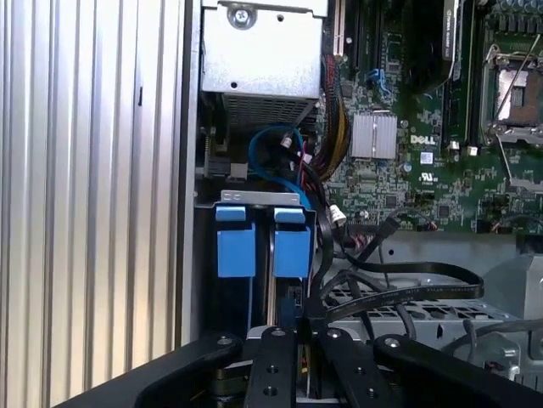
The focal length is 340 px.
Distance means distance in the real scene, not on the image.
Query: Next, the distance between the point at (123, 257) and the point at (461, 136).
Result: Close to 34.5 cm.
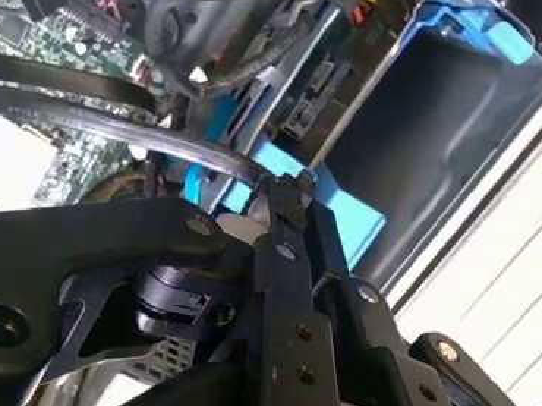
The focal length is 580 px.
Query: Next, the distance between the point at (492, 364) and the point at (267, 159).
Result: Close to 31.9 cm.
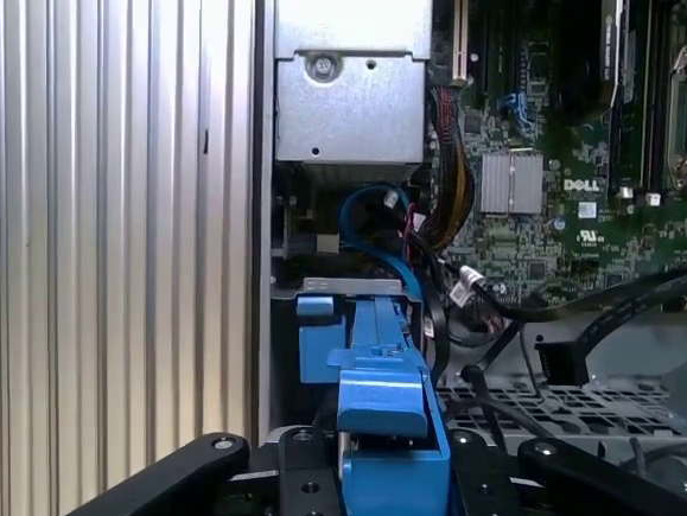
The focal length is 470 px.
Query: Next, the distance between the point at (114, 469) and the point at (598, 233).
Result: Close to 41.8 cm.
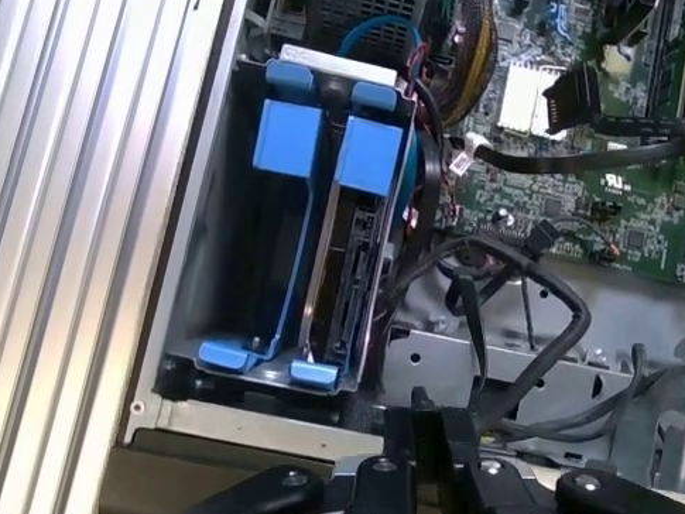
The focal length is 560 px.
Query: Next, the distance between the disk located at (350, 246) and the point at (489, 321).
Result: Close to 17.3 cm.
